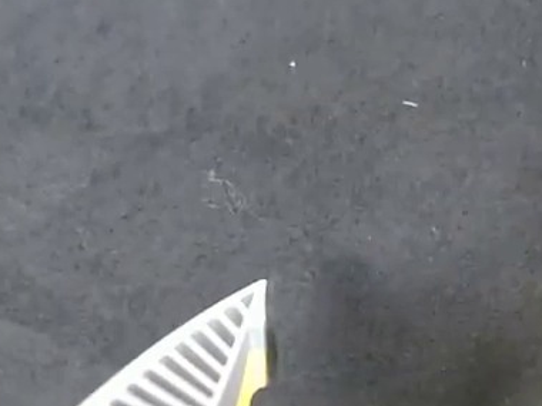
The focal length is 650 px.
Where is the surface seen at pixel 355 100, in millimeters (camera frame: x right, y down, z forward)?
(19, -23, 143)

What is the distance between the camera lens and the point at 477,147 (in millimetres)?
145

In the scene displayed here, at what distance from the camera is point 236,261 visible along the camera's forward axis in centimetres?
15.2

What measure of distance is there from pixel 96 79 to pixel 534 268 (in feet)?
0.358

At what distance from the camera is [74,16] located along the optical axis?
5.47 inches

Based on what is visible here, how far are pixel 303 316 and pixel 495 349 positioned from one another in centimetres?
4.8

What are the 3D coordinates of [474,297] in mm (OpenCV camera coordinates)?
(49, 23, 153)

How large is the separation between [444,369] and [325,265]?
0.132ft

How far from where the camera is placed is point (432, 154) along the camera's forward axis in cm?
14.6

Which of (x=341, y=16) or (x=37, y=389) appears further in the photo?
(x=37, y=389)

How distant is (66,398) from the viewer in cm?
16.3

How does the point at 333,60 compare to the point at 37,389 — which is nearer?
the point at 333,60

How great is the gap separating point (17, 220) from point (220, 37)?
0.203ft

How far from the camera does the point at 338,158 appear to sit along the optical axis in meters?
0.146

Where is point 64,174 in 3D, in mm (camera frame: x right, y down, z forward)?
(-46, -6, 148)

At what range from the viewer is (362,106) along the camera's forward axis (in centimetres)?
14.3

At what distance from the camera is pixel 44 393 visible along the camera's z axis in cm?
16.1

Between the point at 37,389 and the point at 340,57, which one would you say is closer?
the point at 340,57

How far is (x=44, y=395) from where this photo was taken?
0.530 feet

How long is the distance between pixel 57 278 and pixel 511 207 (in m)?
0.107

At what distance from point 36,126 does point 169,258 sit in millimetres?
41
